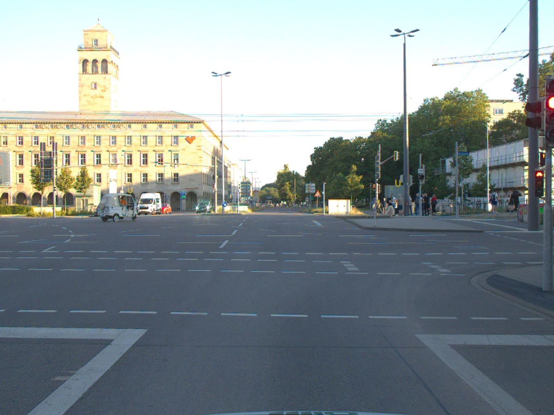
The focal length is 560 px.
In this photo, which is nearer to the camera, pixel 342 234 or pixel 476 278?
pixel 476 278

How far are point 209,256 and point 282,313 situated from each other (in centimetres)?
762

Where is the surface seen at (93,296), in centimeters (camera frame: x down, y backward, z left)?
(135, -895, 293)

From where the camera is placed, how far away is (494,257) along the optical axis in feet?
50.2

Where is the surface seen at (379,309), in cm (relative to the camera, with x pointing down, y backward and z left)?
(143, -819, -151)

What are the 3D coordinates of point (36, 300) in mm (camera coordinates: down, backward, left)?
(1359, -8591, 3672)

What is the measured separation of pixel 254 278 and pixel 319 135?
2883 centimetres

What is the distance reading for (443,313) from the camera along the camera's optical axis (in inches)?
316

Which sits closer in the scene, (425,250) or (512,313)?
(512,313)

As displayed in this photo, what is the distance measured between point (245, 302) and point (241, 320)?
4.18 feet

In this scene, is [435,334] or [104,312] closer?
[435,334]

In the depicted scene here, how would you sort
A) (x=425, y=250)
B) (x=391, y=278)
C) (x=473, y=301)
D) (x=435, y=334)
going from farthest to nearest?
(x=425, y=250), (x=391, y=278), (x=473, y=301), (x=435, y=334)

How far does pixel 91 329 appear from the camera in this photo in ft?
22.0

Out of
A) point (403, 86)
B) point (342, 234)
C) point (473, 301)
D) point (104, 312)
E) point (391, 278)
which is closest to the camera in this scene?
point (104, 312)

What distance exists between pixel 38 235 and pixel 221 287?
1624 centimetres

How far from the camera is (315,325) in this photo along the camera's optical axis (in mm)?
7130

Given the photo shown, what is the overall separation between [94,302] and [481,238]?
15.8 metres

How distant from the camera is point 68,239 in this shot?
21.7 m

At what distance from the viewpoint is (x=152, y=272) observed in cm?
1187

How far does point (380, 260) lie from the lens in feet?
48.0

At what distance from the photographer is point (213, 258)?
14926mm

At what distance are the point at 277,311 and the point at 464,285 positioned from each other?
173 inches

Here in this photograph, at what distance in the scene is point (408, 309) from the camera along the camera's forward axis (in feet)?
27.4
